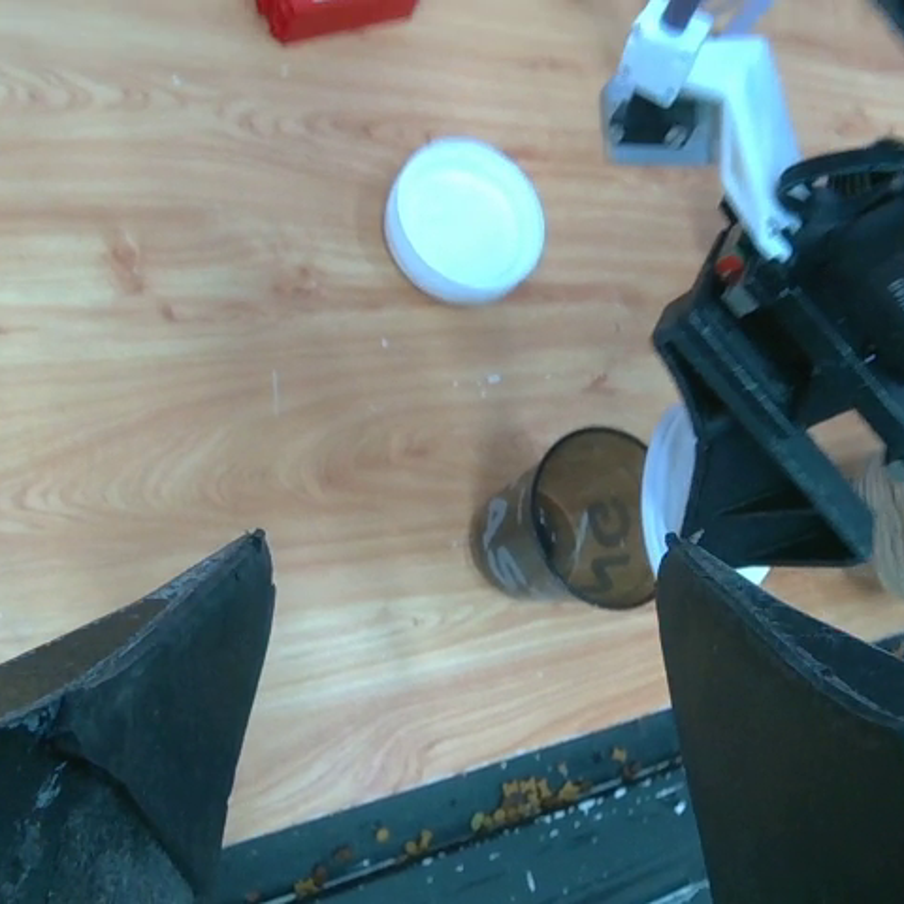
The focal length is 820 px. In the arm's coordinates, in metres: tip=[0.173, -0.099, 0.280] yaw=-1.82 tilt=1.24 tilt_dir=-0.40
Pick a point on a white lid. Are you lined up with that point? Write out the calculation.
White lid: pixel (466, 217)
Where the gripper would land if lowered straight down: (225, 656)
Offset right in the image ≈ 0.102 m
Offset up in the image ≈ 0.247 m
Image right, in the arm's axes = (cos(yaw), sin(yaw)) = (cos(-1.82), sin(-1.82)) = (-0.247, -0.969)
Image up, in the arm's axes = (-sin(yaw), cos(yaw)) = (0.969, -0.247)
Move = offset right × image right + offset up × image up = 0.102 × (-0.247, -0.969) + 0.247 × (0.969, -0.247) = (0.214, -0.160) m
New position = tip + move = (0.173, -0.099) + (0.214, -0.160) = (0.387, -0.259) m
Length of the move = √(0.214² + (-0.160)²) = 0.267 m
Lined up (within 0.02 m)? 0.267 ≥ 0.02, so no
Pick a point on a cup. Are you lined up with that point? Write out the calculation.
Cup: pixel (571, 522)
Where the gripper would land if lowered straight down: (225, 656)
Offset right in the image ≈ 0.186 m
Offset up in the image ≈ 0.083 m
Image right, in the arm's axes = (cos(yaw), sin(yaw)) = (cos(-1.82), sin(-1.82)) = (-0.247, -0.969)
Image up, in the arm's axes = (-sin(yaw), cos(yaw)) = (0.969, -0.247)
Move = offset right × image right + offset up × image up = 0.186 × (-0.247, -0.969) + 0.083 × (0.969, -0.247) = (0.034, -0.201) m
New position = tip + move = (0.173, -0.099) + (0.034, -0.201) = (0.207, -0.300) m
Length of the move = √(0.034² + (-0.201)²) = 0.204 m
Lined up (within 0.02 m)? 0.204 ≥ 0.02, so no
